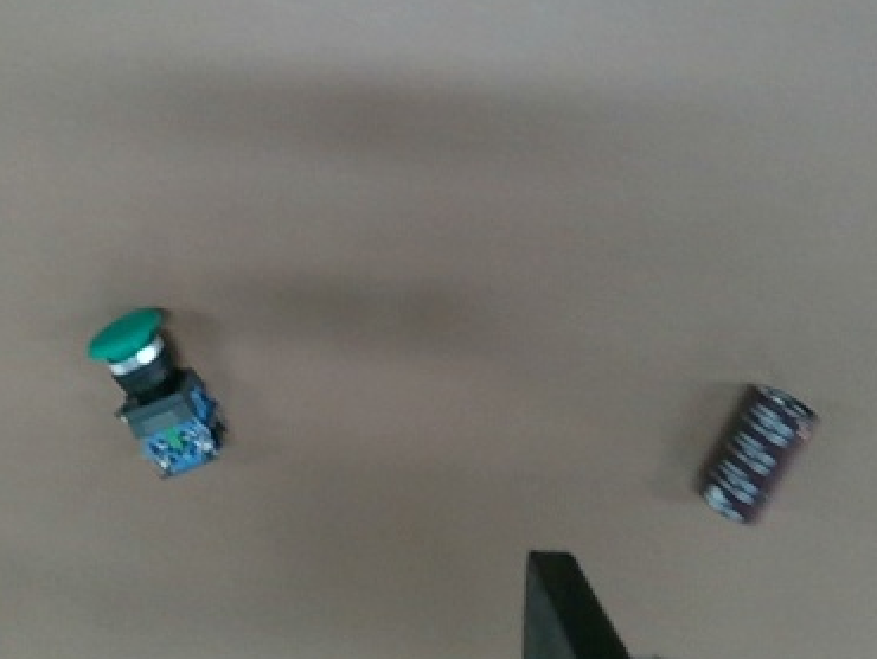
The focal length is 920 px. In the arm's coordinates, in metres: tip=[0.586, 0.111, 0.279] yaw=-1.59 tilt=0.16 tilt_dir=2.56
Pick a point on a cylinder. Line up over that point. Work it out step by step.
Cylinder: pixel (771, 427)
Spot straight below the gripper: (346, 219)
Gap right in the picture ≈ 0.200 m
Gap up in the picture ≈ -0.093 m
Picture right, in the arm's axes = (cos(yaw), sin(yaw)) = (cos(-1.59), sin(-1.59)) = (-0.019, -1.000)
Picture up, in the arm's axes = (-sin(yaw), cos(yaw)) = (1.000, -0.019)
Move = gap right × picture right + gap up × picture up = 0.200 × (-0.019, -1.000) + (-0.093) × (1.000, -0.019) = (-0.097, -0.198) m
Target = tip + move = (0.586, 0.111) + (-0.097, -0.198) = (0.489, -0.087) m
Length of the move = √((-0.097)² + (-0.198)²) = 0.220 m
Lined up to begin with (within 0.02 m)? 0.220 ≥ 0.02, so no
